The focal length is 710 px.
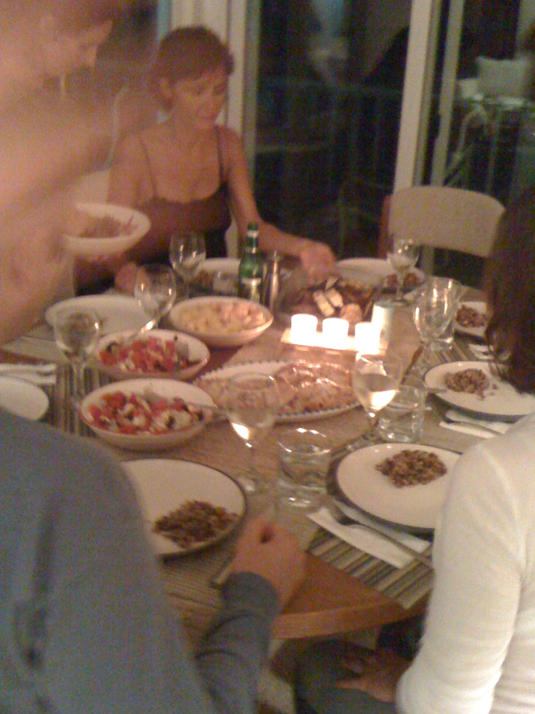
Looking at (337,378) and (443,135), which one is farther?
(443,135)

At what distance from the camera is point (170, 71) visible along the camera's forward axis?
234 centimetres

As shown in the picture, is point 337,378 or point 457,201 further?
point 457,201

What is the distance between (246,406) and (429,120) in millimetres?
2614

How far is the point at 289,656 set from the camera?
1761mm

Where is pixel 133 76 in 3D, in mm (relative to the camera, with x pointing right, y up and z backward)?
(-473, 991, -2515)

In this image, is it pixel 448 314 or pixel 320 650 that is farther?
pixel 448 314

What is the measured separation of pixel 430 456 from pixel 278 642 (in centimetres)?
87

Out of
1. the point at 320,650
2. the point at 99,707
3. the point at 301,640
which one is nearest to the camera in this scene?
the point at 99,707

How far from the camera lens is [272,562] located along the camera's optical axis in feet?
2.74

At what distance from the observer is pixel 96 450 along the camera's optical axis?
554mm

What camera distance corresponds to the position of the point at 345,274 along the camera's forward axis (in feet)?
6.62

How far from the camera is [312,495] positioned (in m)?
1.05

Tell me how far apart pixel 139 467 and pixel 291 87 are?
123 inches

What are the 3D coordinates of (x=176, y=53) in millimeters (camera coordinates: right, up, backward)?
(-296, 981, -2305)

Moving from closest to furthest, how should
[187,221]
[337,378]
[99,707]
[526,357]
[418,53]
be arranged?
[99,707] < [526,357] < [337,378] < [187,221] < [418,53]

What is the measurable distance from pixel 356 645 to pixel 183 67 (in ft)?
6.15

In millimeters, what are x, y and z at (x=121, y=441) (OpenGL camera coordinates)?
(-231, -133, -1127)

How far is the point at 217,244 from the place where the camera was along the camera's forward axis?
2.64 meters

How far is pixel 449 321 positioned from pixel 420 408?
391mm

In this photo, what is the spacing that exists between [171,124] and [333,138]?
1.48 meters

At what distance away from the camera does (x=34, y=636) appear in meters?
0.54

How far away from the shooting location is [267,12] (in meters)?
3.57
